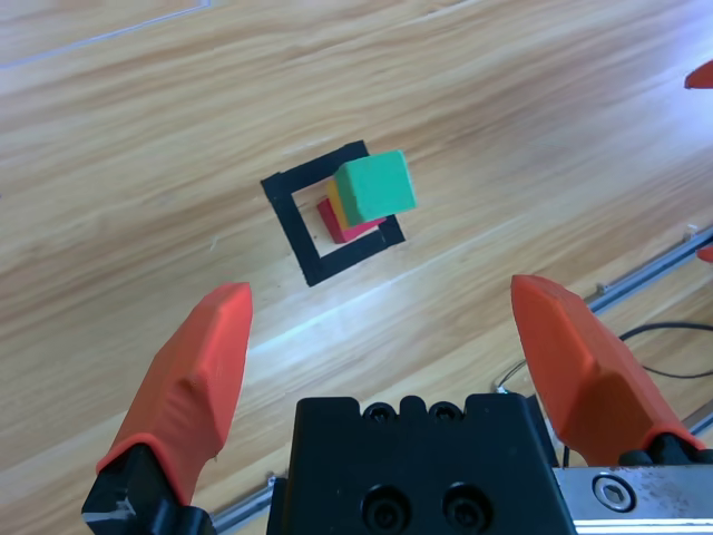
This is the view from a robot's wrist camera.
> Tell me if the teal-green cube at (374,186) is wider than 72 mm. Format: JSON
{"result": false}
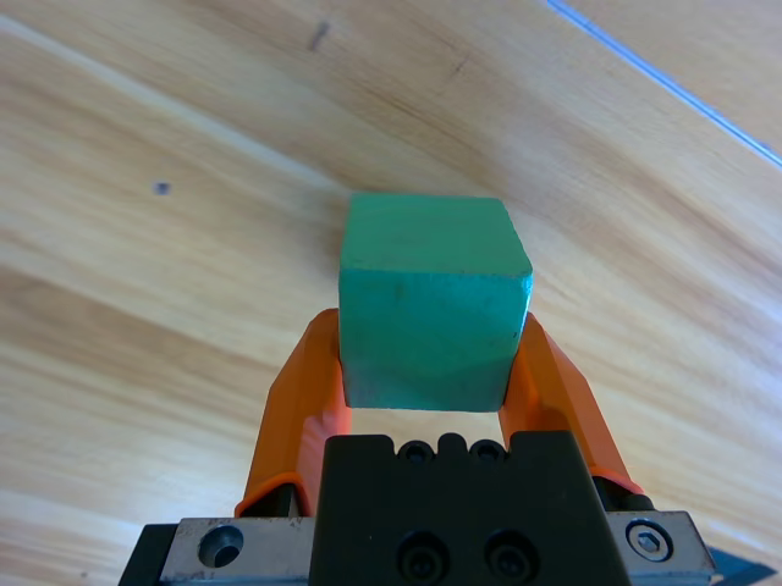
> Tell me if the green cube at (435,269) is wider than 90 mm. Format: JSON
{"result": false}
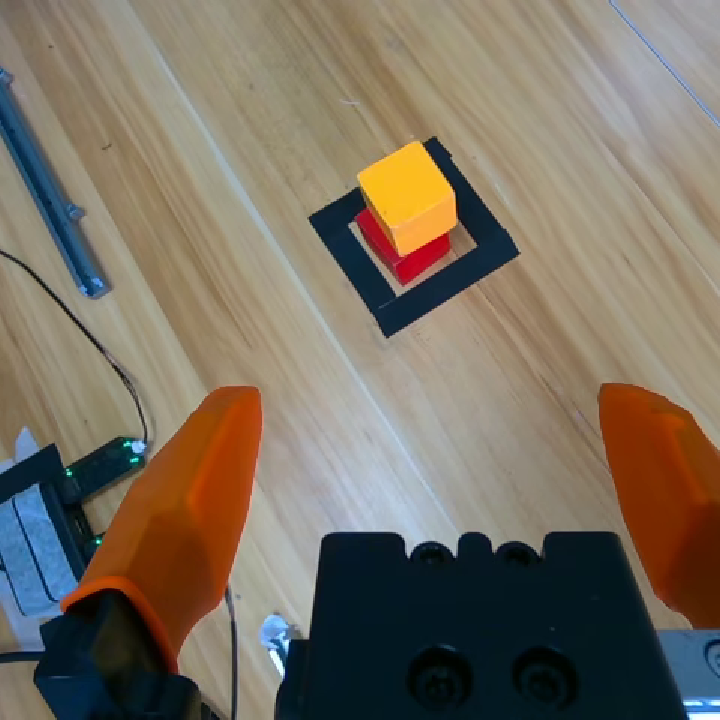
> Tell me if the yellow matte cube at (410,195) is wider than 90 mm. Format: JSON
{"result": false}
